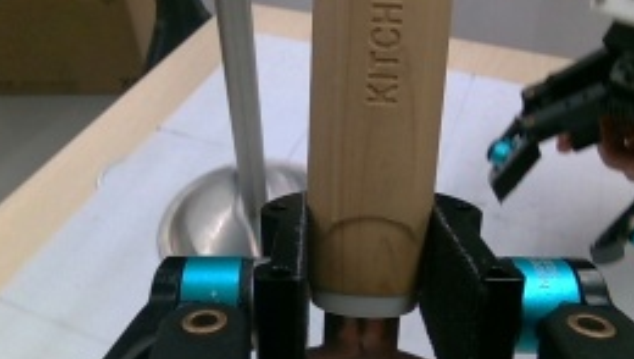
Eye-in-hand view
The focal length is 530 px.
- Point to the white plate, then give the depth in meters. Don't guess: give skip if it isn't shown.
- skip
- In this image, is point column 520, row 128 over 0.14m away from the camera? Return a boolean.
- True
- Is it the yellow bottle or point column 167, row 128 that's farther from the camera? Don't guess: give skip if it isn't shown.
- skip
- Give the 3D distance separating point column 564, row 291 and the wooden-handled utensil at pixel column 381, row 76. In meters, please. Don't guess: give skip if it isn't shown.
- 0.042m.
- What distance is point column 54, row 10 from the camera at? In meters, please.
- 1.447m.
